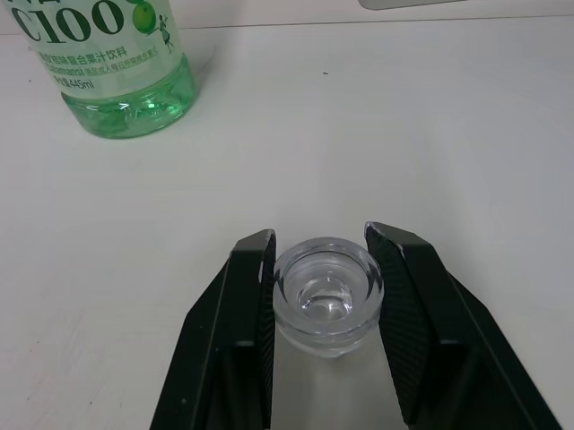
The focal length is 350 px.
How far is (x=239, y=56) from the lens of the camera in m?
0.206

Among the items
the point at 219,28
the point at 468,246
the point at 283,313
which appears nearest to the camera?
the point at 283,313

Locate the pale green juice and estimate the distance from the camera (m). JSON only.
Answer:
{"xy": [134, 107], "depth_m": 0.159}

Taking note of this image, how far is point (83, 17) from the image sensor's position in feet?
0.417

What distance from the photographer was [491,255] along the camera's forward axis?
0.115 metres

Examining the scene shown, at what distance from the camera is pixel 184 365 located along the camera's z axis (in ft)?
0.190

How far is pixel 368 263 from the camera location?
3.39 inches

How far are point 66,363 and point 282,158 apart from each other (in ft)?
0.343

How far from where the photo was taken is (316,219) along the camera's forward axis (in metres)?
0.130

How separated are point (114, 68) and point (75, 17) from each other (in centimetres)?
2.1

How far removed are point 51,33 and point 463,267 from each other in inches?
6.68

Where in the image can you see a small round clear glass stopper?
[328,293]

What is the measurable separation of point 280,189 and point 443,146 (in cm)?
7.3

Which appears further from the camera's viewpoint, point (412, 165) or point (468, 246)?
point (412, 165)

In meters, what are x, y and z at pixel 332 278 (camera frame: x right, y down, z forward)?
(0.012, 0.017, 0.090)

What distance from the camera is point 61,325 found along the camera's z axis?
11.1cm

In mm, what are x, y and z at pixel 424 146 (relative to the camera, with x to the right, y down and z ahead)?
(59, -28, 150)

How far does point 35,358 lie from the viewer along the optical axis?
105mm

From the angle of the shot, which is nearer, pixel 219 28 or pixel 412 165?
pixel 412 165
